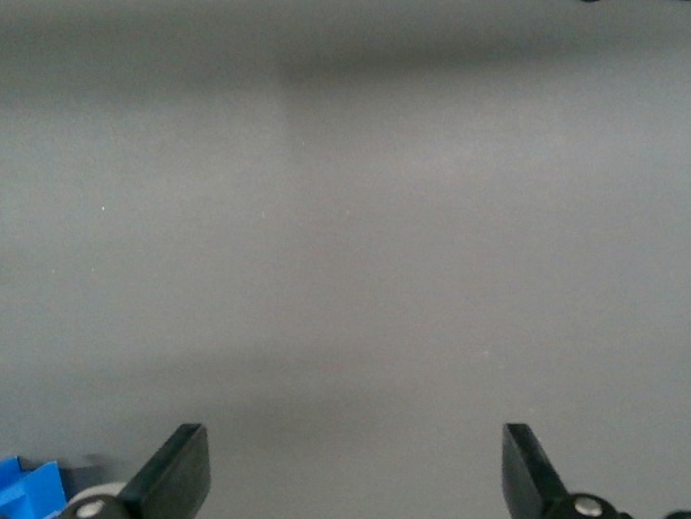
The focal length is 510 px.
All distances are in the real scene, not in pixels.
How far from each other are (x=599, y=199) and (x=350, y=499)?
0.445 m

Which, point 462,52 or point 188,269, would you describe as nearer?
point 462,52

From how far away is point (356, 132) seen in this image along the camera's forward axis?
1.809 ft

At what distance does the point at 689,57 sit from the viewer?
0.521m

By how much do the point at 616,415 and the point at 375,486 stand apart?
0.291 meters

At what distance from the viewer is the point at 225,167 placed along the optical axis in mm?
564

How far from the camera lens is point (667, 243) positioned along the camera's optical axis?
541mm

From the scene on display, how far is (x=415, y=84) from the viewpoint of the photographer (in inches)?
21.36

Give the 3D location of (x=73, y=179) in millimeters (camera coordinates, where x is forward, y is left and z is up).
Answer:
(576, 298, 87)

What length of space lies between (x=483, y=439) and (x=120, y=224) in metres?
0.476

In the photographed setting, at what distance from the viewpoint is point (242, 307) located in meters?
0.579

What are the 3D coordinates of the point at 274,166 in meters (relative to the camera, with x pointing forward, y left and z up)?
(0.561, 0.077, 0.101)

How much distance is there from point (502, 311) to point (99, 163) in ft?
1.552

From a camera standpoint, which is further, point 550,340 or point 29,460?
point 29,460

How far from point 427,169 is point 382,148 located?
5.4 centimetres

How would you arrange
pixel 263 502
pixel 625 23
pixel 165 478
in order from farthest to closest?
pixel 263 502 > pixel 625 23 > pixel 165 478

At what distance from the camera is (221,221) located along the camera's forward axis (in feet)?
1.872

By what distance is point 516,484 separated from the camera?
129 mm

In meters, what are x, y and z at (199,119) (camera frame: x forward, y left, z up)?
(0.561, 0.157, 0.151)

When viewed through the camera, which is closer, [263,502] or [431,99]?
[431,99]

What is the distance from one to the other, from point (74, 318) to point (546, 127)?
1.859 feet

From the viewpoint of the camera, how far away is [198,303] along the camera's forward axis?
0.581 meters

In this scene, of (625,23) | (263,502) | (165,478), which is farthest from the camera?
(263,502)
